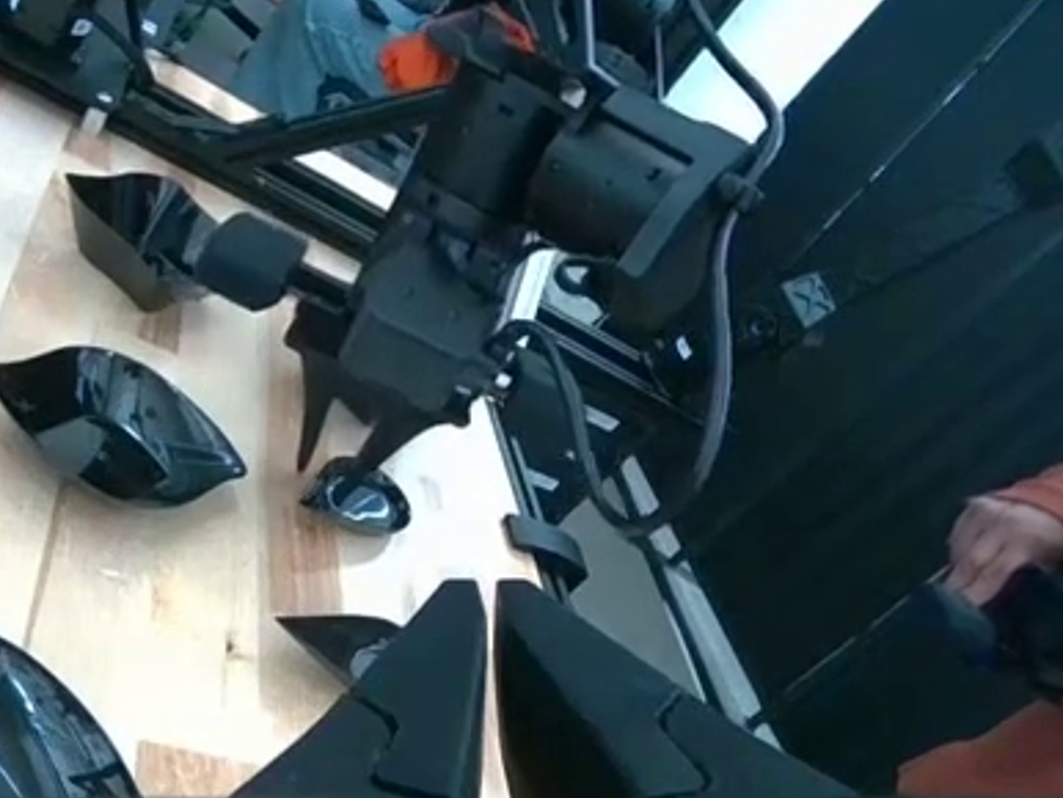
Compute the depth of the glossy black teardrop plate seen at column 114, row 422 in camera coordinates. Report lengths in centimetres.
36.6 centimetres
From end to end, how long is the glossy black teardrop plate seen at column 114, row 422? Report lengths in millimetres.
101 millimetres
